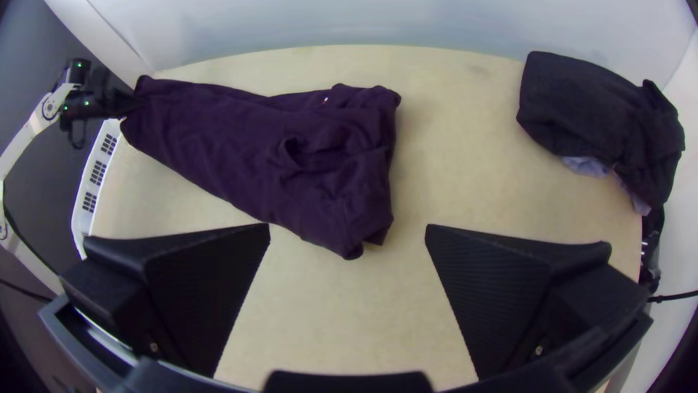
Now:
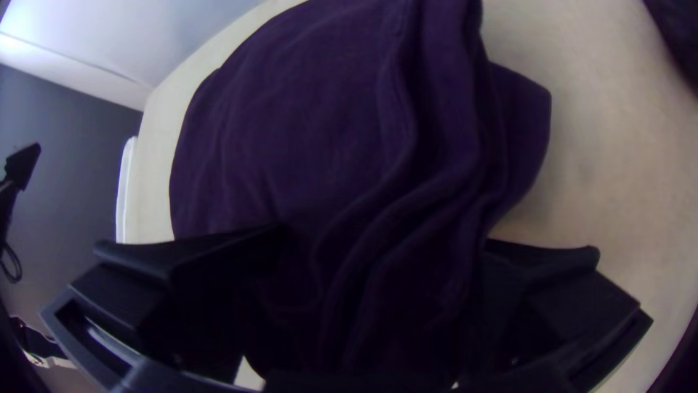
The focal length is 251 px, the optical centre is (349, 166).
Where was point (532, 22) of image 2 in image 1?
[440, 109]
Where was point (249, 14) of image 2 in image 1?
[286, 51]
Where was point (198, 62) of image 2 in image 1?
[233, 68]
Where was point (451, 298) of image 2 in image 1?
[385, 194]
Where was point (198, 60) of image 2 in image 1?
[233, 65]
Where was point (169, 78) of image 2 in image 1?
[191, 66]
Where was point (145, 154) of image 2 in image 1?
hidden
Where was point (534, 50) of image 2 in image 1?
[436, 121]
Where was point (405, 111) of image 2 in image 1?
[379, 132]
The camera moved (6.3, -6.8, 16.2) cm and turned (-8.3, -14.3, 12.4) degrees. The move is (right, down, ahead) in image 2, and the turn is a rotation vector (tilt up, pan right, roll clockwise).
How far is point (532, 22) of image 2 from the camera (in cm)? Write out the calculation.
In image 1: (440, 109)
Lens distortion: too large to triangulate
Depth: about 9.6 cm
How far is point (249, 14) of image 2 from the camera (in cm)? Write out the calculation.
In image 1: (286, 51)
Lens distortion: too large to triangulate
Depth: about 26.0 cm
